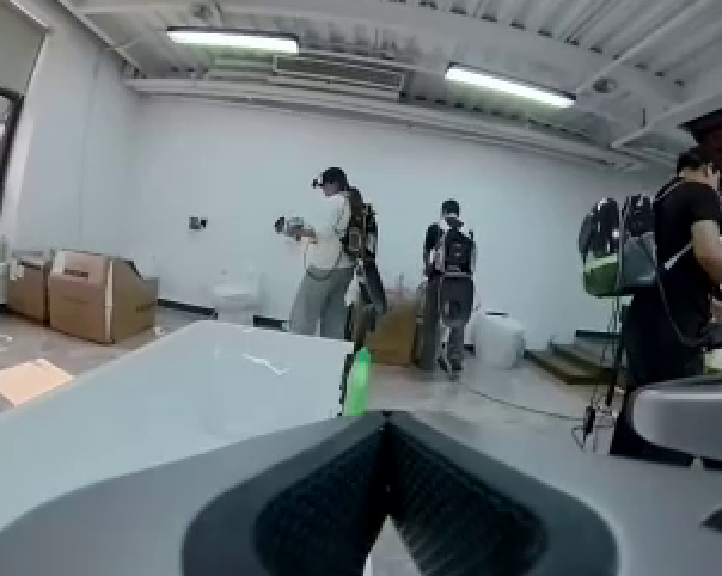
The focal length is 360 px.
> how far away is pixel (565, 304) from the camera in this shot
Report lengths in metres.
3.85 metres.
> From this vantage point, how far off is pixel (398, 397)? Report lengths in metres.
2.39 metres.
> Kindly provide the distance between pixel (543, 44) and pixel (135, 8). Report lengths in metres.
3.15 metres.
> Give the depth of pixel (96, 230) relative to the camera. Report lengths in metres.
3.31 metres.
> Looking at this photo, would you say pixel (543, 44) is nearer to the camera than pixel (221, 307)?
Yep.
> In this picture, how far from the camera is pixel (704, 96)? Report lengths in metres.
1.91 metres.
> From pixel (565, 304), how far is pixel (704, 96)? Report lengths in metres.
2.59 metres.
